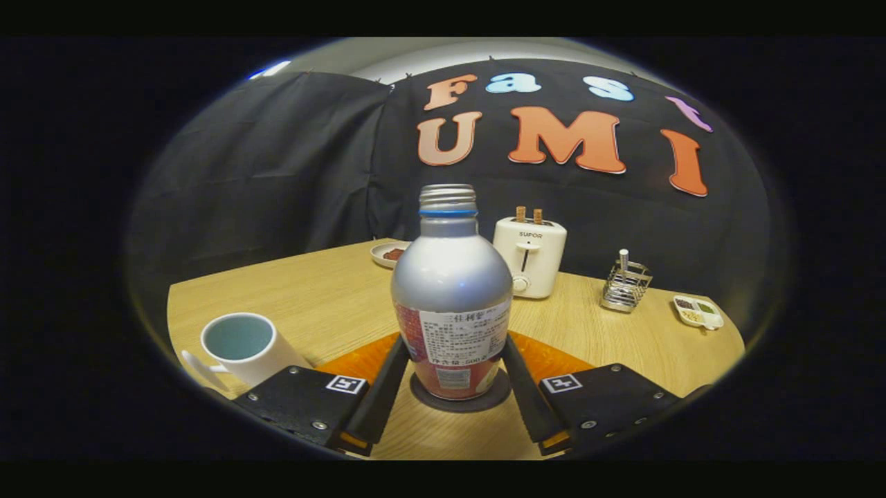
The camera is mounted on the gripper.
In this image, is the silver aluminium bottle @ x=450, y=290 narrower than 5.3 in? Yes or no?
Yes.
